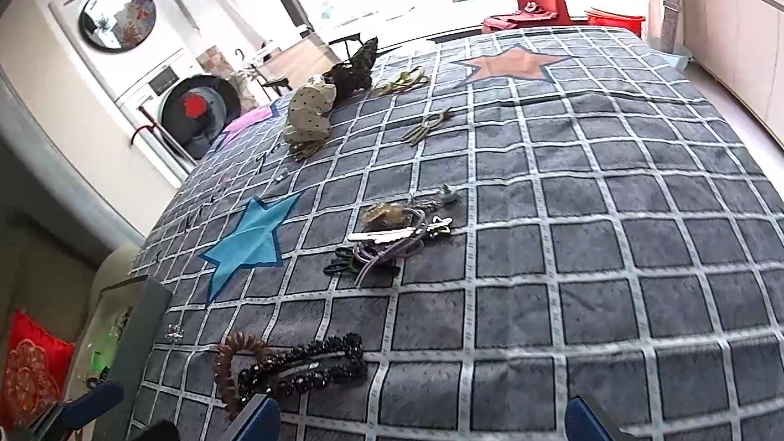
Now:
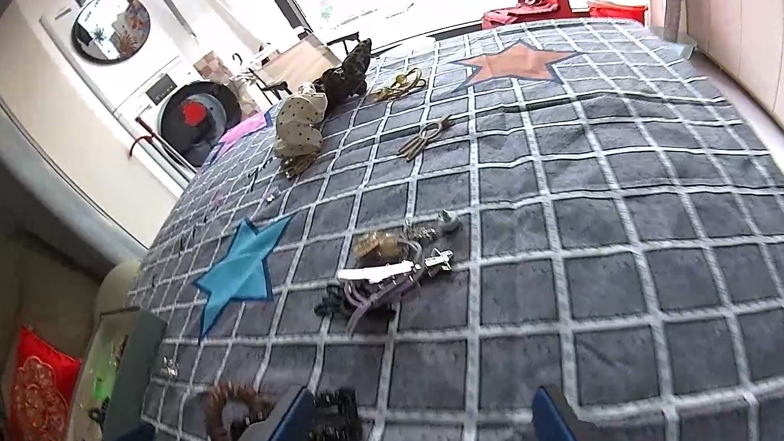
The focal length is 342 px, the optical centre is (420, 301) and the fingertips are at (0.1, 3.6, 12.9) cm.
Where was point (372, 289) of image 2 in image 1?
[378, 248]
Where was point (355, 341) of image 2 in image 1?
[362, 294]
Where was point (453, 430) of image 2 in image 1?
[452, 366]
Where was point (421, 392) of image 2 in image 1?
[423, 334]
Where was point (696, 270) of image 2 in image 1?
[669, 236]
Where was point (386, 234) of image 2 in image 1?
[392, 204]
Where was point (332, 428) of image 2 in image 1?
[339, 368]
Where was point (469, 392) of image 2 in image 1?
[466, 333]
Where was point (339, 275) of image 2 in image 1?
[348, 239]
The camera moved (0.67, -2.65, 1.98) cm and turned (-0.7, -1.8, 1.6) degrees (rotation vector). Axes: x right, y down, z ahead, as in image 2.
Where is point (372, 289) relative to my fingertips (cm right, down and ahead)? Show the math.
Match in image 1: (378, 248)
Lens distortion: small
With the camera's turn undone = (378, 248) rotated by (0.7, 1.8, -1.6) degrees = (387, 245)
Disparity in y = 245 − 289 = -44 px
Pixels from centre = 245 − 301 = -56 px
Depth = (focal length × move down − pixels from centre × move ahead) / disparity = (342 × (-2.65) − (-56) × 1.98) / (-44) = (-906.3 − (-110.88)) / (-44) = -795.42 / (-44) = 18.1 cm
Right of the camera = (x − centre x) × depth / focal length = (372 − 420) × 18.1 / 342 = -2.5 cm
Down from the camera = (y − centre y) × depth / focal length = (289 − 301) × 18.1 / 342 = -0.6 cm
From the fingertips = (right, down, depth) − fingertips = (-2.5, -0.6, 18.1) − (0.1, 3.6, 12.9) = (-2.6, -4.2, 5.2) cm
Between the fingers? no
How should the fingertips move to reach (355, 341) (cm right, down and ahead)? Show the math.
Match in image 1: (362, 294)
Lens distortion: small
With the camera's turn undone = (362, 294) rotated by (0.7, 1.8, -1.6) degrees = (373, 291)
Disparity in y = 291 − 341 = -50 px
Pixels from centre = 291 − 301 = -10 px
Depth = (focal length × move down − pixels from centre × move ahead) / disparity = (342 × (-2.65) − (-10) × 1.98) / (-50) = (-906.3 − (-19.8)) / (-50) = -886.5 / (-50) = 17.7 cm
Right of the camera = (x − centre x) × depth / focal length = (355 − 420) × 17.7 / 342 = -3.4 cm
Down from the camera = (y − centre y) × depth / focal length = (341 − 301) × 17.7 / 342 = 2.1 cm
From the fingertips = (right, down, depth) − fingertips = (-3.4, 2.1, 17.7) − (0.1, 3.6, 12.9) = (-3.5, -1.5, 4.8) cm
Between the fingers? no
